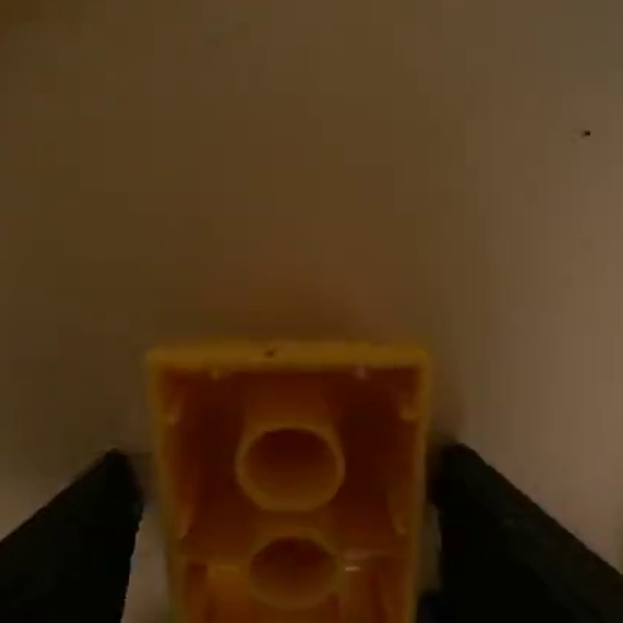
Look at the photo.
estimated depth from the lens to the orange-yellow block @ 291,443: 0.076 m.
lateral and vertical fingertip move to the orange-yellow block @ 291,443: 0.000 m to the right and 0.019 m up.
